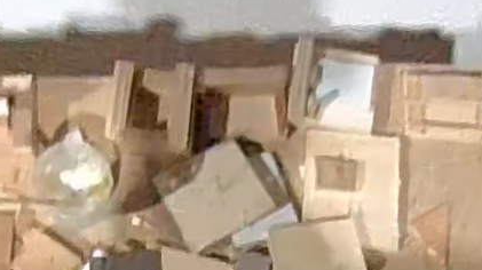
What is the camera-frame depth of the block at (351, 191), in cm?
74.0
